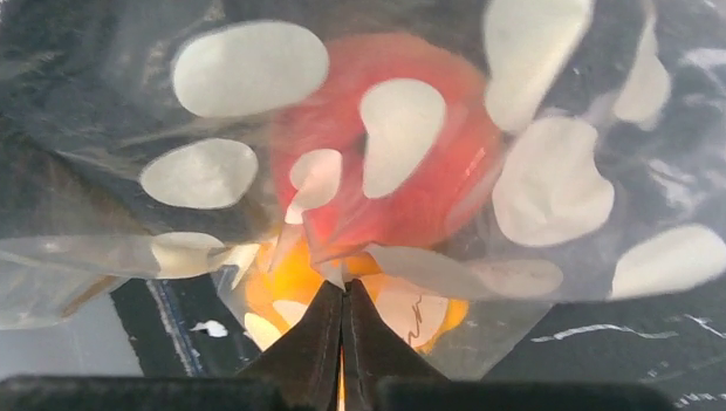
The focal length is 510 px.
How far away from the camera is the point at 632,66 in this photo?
0.561 feet

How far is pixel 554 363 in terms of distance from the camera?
0.22 metres

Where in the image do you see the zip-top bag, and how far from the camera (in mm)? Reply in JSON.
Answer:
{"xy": [671, 230], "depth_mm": 181}

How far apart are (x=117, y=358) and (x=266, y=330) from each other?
259 mm

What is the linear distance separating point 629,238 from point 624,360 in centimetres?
5.7

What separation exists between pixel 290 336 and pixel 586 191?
0.426ft

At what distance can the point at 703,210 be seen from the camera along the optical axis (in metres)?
0.18

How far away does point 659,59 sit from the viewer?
6.60 inches

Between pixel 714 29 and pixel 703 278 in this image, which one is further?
pixel 703 278

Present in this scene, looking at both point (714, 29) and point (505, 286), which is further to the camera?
point (505, 286)

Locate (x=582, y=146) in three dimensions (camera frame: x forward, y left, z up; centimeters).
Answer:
(18.1, -7.7, 2.0)

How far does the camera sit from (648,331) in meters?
0.20

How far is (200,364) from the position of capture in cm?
33.1

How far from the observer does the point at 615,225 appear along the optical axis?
185mm

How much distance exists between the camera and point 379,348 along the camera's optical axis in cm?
9.3

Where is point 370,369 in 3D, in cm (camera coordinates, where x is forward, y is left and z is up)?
(8.3, -0.1, -2.7)
